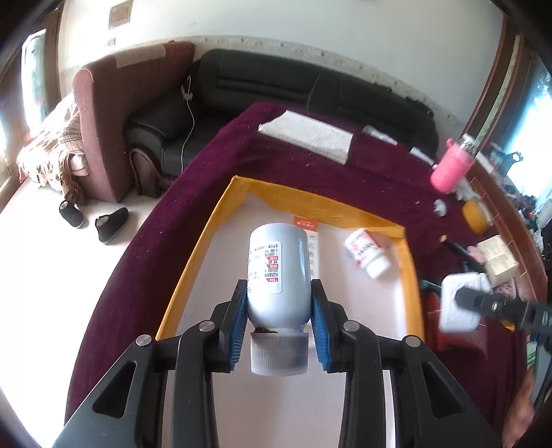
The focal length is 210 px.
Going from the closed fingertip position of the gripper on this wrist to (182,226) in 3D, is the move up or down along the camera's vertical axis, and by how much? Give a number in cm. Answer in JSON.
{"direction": "up", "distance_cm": 4.2}

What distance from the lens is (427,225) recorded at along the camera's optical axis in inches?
12.88

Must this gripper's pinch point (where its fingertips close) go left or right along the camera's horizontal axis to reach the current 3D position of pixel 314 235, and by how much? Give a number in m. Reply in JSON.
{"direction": "right", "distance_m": 0.043}

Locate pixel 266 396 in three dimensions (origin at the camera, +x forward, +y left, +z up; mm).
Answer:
(129, 8, -128)

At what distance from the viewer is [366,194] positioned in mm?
334

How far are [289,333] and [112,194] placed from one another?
1350 mm

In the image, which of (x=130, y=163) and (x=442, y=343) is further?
(x=130, y=163)

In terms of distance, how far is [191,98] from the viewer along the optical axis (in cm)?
106.2

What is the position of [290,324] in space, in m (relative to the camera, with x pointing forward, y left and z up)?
(0.091, -0.006, -0.042)

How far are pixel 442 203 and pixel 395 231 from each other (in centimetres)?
27.9

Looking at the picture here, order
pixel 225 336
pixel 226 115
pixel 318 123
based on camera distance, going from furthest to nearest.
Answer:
1. pixel 226 115
2. pixel 318 123
3. pixel 225 336

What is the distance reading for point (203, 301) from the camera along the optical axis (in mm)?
165

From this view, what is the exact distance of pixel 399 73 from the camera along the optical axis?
1018mm

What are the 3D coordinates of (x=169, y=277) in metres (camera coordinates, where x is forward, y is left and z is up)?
(0.173, 0.097, -0.041)

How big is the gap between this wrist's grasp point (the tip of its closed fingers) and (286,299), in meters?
0.037

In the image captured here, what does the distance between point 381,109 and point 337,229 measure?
1.329 meters

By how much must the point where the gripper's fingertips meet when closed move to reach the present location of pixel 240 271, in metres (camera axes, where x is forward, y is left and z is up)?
(0.063, 0.034, -0.001)

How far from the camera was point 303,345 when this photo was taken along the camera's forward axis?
0.297 ft

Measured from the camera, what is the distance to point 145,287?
0.159m

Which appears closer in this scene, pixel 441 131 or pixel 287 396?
pixel 287 396

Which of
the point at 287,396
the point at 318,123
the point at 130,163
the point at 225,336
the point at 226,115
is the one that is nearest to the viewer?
the point at 225,336

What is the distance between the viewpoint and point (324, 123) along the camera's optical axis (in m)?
0.491

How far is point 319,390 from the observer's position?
0.139m

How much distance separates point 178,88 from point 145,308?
4.852 ft

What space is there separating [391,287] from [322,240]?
101mm

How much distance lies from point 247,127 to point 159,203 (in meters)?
0.247
